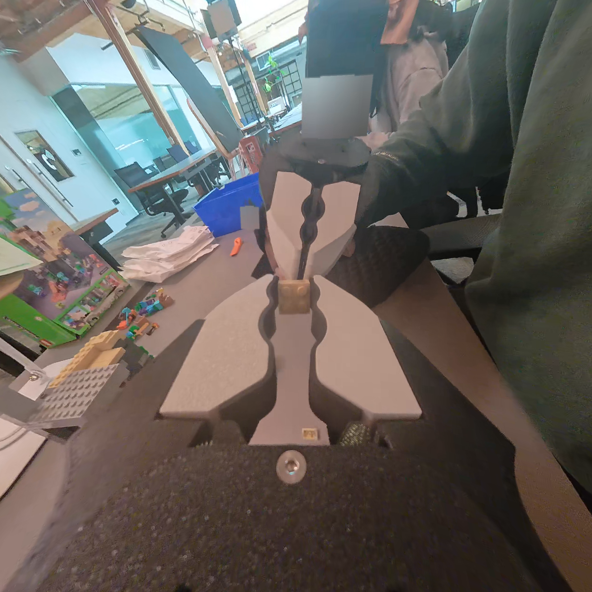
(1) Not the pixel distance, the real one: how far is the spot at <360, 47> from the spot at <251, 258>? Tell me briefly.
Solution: Looks like 413 mm.
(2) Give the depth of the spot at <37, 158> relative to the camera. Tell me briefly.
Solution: Close to 4172 mm.
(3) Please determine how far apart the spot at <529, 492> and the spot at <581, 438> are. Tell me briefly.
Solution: Looks like 45 mm.
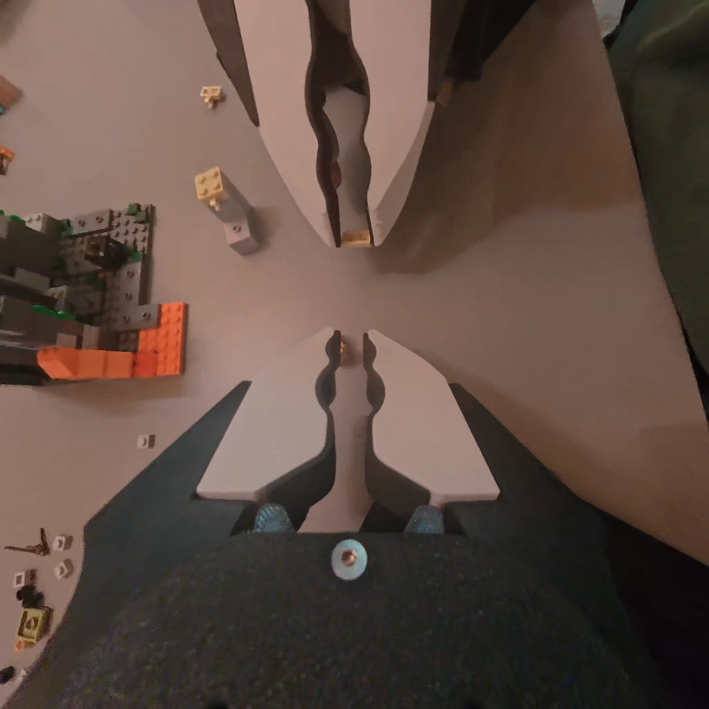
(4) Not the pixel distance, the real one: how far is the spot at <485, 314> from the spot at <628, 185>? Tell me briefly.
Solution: Looks like 98 mm.
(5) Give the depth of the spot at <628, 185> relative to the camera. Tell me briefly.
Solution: Close to 154 mm.
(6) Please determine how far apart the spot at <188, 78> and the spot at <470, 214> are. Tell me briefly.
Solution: Looks like 250 mm.
